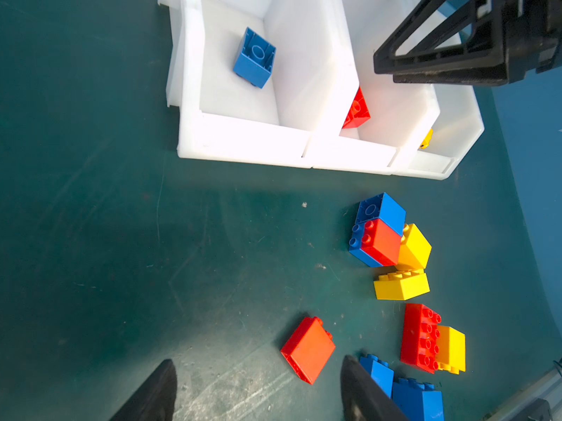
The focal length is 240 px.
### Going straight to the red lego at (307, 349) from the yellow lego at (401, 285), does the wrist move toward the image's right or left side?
Left

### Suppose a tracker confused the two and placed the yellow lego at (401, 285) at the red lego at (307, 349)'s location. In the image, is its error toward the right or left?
Left

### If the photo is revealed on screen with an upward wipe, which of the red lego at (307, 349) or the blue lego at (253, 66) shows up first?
The red lego

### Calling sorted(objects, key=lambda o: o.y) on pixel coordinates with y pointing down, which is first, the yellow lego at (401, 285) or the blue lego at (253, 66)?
The blue lego

